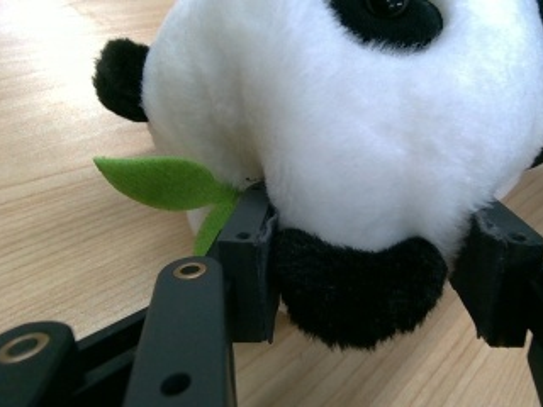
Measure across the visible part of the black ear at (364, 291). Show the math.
Actual span ≈ 3.6 cm
Endpoints: (279, 286), (438, 297)
Span in pixels = √((438 - 279)² + (297 - 286)²) = 159 px
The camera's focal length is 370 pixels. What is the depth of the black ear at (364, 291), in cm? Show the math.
Distance from the camera = focal length × actual span / span in pixels = 370 × 3.6 / 159 = 8.4 cm
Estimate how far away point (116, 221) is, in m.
0.14
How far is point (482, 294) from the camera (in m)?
0.08
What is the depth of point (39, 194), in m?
0.14
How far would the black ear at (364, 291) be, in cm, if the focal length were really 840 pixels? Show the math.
Distance from the camera = focal length × actual span / span in pixels = 840 × 3.6 / 159 = 19.0 cm
